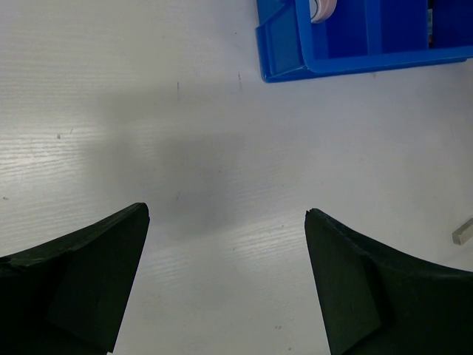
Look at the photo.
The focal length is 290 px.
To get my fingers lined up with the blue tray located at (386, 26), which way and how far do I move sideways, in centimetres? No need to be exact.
17 centimetres to the right, roughly.
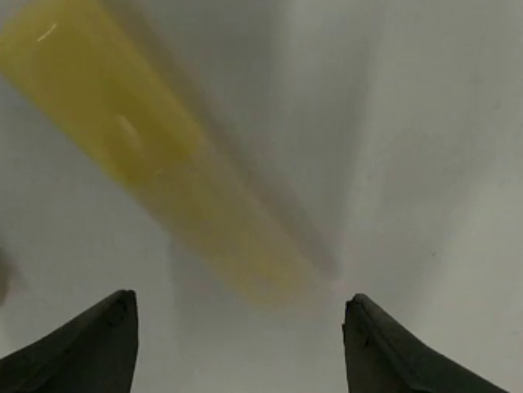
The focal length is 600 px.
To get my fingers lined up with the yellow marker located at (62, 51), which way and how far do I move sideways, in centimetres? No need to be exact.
3 centimetres to the left, roughly.
